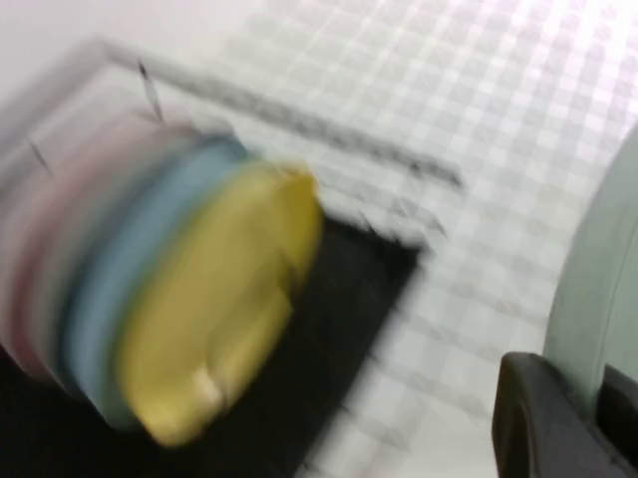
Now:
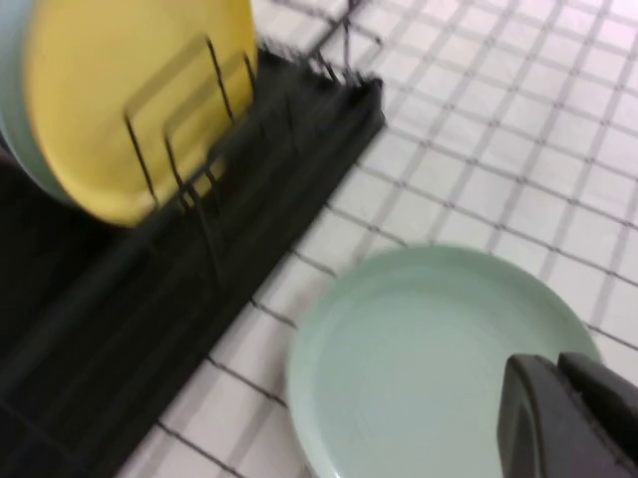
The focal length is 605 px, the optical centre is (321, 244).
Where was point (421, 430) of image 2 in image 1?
out of view
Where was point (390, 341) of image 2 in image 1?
out of view
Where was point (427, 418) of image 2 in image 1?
out of view
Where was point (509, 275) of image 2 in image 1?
hidden
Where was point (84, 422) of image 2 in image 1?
out of view
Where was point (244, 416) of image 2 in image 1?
out of view
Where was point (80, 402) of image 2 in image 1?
out of view
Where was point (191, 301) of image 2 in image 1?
out of view
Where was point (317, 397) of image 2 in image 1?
out of view
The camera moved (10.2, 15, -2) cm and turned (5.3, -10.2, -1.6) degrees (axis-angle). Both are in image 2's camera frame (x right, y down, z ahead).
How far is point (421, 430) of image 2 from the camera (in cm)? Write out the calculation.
Match in image 1: out of view, so can't triangulate
Depth ≈ 35.5 cm
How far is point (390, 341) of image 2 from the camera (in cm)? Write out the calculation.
Match in image 1: out of view, so can't triangulate
Depth ≈ 38.9 cm
